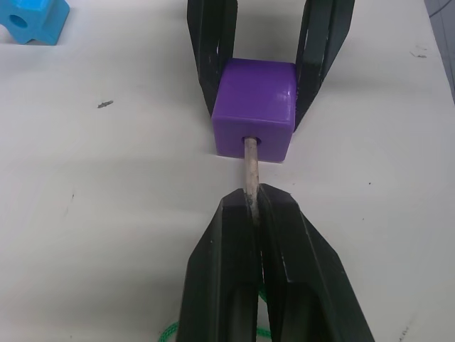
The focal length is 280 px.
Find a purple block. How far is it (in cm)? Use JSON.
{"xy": [254, 106], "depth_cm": 9.9}
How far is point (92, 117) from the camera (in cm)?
13.0
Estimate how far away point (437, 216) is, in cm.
10.7
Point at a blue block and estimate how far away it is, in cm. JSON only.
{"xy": [29, 19], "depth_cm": 13.5}
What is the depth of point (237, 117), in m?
0.098
